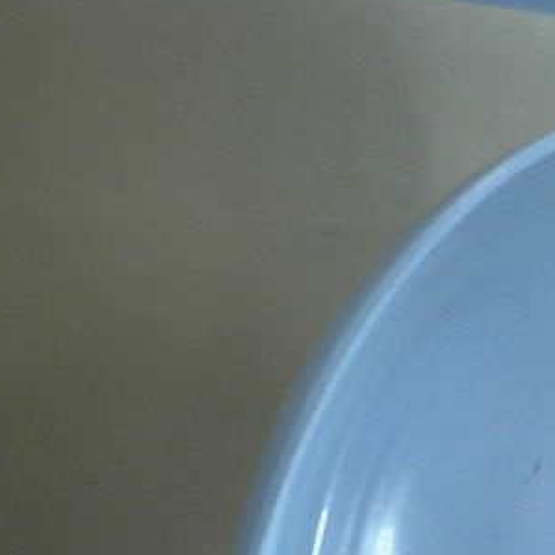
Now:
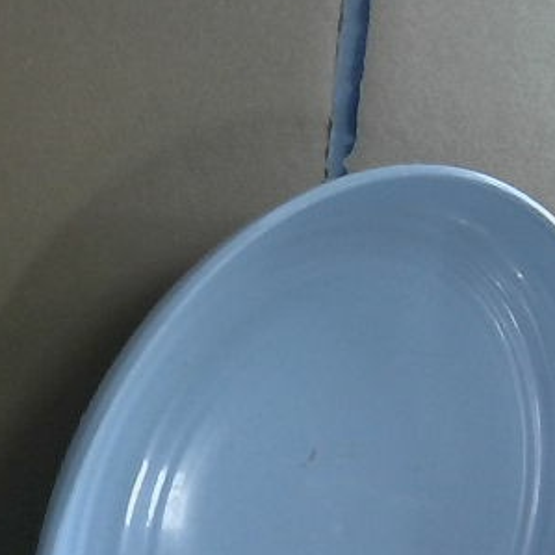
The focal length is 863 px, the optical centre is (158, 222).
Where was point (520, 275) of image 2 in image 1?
out of view
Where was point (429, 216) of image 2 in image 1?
out of view
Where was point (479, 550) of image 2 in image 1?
out of view
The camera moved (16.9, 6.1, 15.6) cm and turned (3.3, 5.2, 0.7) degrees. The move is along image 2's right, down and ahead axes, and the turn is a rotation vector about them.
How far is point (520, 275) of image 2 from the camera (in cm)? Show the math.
Same point in image 1: out of view, so can't triangulate
Depth by eye ≈ 25.0 cm
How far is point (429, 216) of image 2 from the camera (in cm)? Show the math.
Same point in image 1: out of view, so can't triangulate
Depth by eye ≈ 22.7 cm
